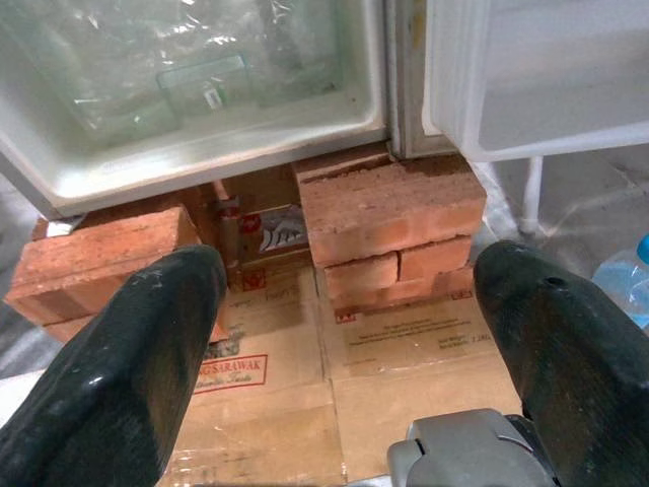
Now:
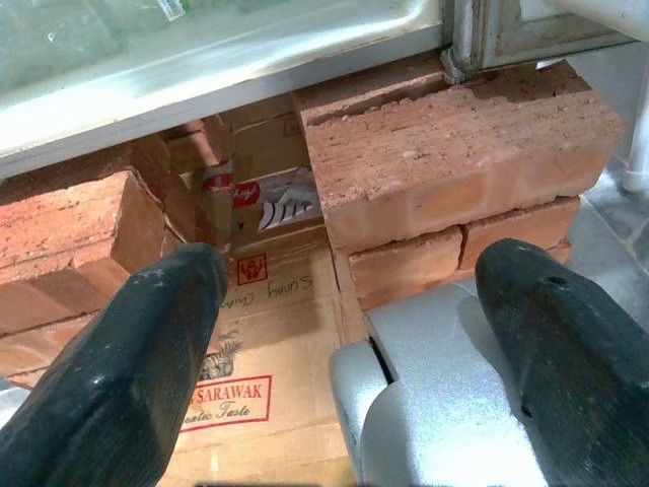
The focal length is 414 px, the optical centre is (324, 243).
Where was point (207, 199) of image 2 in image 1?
[220, 226]
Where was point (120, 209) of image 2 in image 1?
[177, 232]
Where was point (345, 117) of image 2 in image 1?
[325, 179]
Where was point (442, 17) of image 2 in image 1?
[386, 123]
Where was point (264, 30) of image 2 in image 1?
[275, 122]
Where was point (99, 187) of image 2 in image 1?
[161, 217]
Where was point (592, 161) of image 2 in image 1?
[473, 214]
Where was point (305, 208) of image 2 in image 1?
[295, 236]
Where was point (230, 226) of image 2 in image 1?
[237, 247]
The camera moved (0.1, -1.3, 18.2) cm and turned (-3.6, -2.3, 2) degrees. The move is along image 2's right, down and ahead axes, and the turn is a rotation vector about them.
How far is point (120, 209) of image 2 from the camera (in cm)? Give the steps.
Match in image 1: (177, 232)
Lens distortion: small
With the camera's turn undone = (177, 232) rotated by (3.6, 2.3, -2) degrees = (194, 211)
Shift in x = 194 - 120 = 74 px
Pixels from centre = 194 - 324 = -130 px
Depth = (focal length × move right - pixels from centre × move ahead) / shift = (414 × 0.1 - (-130) × 18.2) / 74 = (41.4 - (-2366)) / 74 = 2407.4 / 74 = 32.5 cm
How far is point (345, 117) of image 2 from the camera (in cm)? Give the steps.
Match in image 1: (325, 179)
Lens distortion: small
With the camera's turn undone = (325, 179) rotated by (3.6, 2.3, -2) degrees = (339, 152)
Shift in y = 152 - 117 = 35 px
Pixels from centre = 152 - 243 = -91 px
Depth = (focal length × move down - pixels from centre × move ahead) / shift = (414 × (-1.3) - (-91) × 18.2) / 35 = (-538.2 - (-1656.2)) / 35 = 1118 / 35 = 31.9 cm
